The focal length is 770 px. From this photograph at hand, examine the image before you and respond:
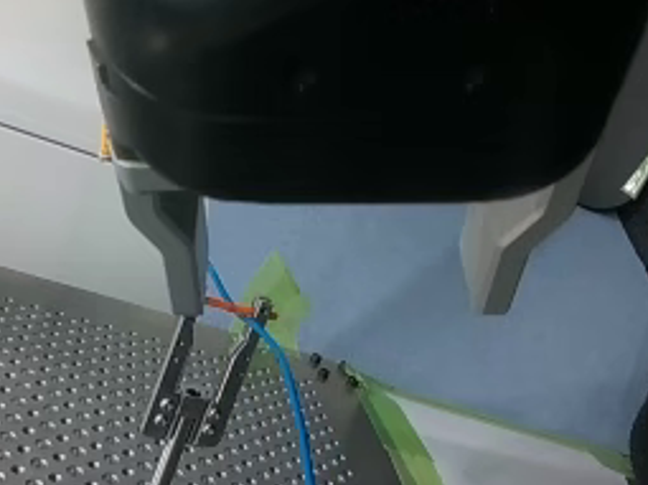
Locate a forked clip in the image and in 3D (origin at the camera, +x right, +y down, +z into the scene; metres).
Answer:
[194, 405], at (-0.049, 0.062, 0.288)

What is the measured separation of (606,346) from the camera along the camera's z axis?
103.5 cm

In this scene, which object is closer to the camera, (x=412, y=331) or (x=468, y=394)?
(x=468, y=394)

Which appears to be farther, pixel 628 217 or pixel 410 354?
pixel 628 217

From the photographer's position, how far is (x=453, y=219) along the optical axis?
1.170 meters

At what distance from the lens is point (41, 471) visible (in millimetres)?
411

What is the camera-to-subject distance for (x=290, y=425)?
1.914 ft

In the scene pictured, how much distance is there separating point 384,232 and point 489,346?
0.227m

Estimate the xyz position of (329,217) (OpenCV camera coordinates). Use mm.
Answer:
(7, -36, 1112)

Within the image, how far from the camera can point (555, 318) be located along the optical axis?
105.6cm

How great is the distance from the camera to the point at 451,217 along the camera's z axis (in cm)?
117.2

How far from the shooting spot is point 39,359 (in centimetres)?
52.7

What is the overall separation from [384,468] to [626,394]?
1.706ft

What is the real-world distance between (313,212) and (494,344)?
31.3 cm

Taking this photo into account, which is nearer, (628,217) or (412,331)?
(412,331)

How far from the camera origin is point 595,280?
1132 mm

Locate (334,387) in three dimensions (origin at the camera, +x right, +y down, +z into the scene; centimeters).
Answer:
(0.9, 13.0, 69.0)

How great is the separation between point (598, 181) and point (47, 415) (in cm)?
101.2
